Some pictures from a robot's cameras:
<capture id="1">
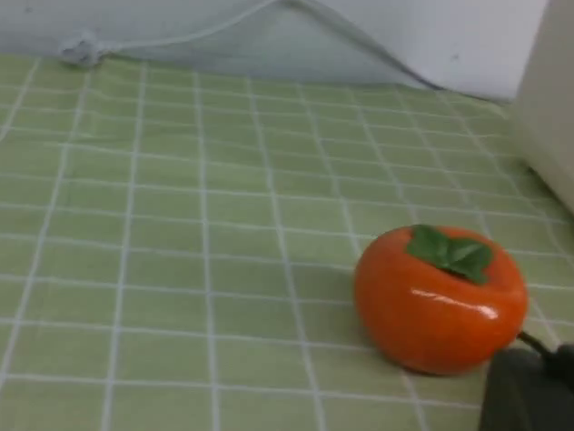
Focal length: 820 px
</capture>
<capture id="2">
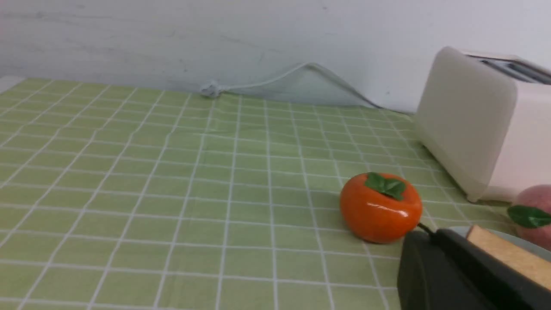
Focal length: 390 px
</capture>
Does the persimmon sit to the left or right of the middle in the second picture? right
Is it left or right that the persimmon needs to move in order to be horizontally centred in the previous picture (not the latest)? left
